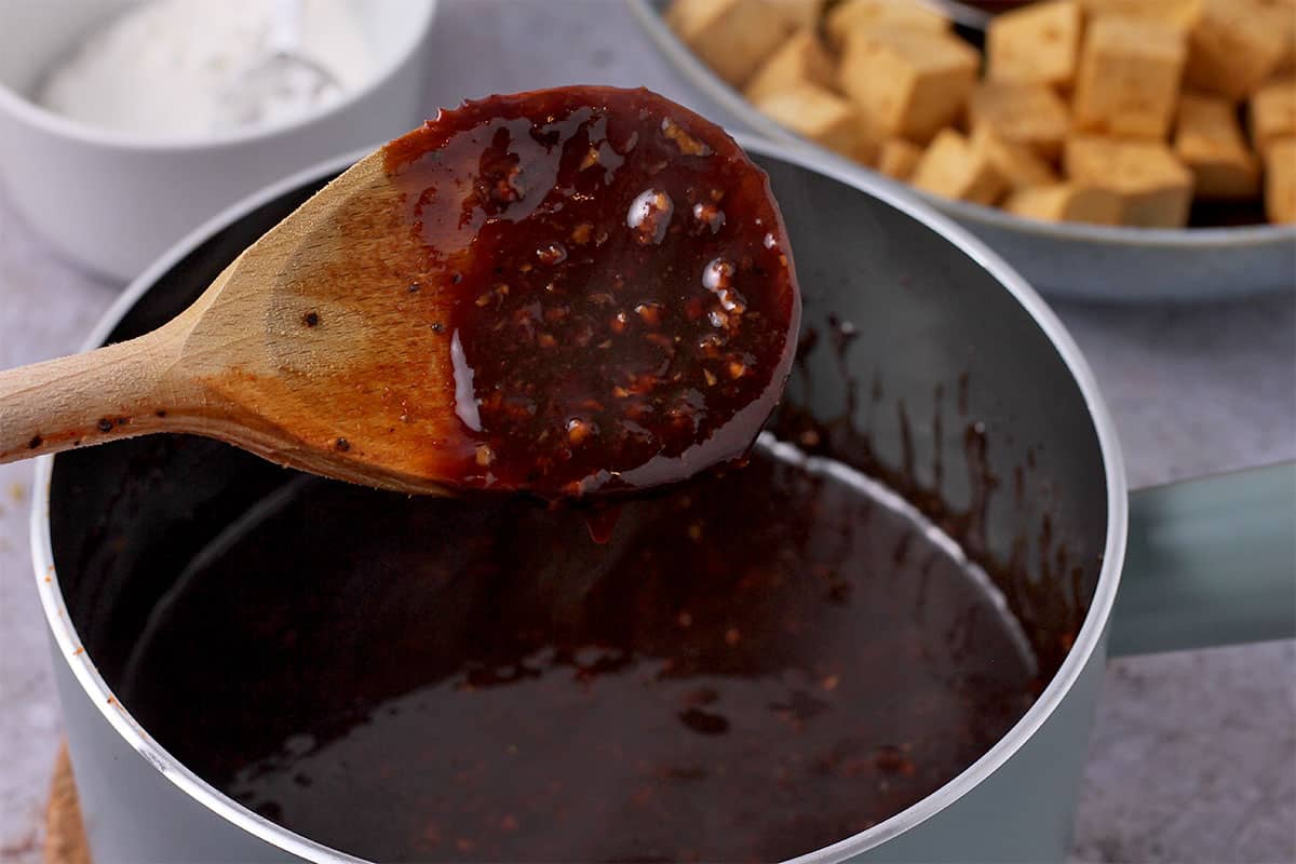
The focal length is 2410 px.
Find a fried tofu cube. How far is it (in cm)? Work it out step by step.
Position in the image: (907, 78)
Edge pixels: (838, 66), (971, 90)
Size in the image = √((971 - 838)² + (90 - 66)²) = 135 px
True size ≈ 2.5 cm
Depth = focal length · true size / size in the image = 2410 · 2.5 / 135 = 44.6 cm
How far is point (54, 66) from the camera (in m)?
0.451
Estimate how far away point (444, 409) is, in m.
0.315
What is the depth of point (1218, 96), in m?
0.461
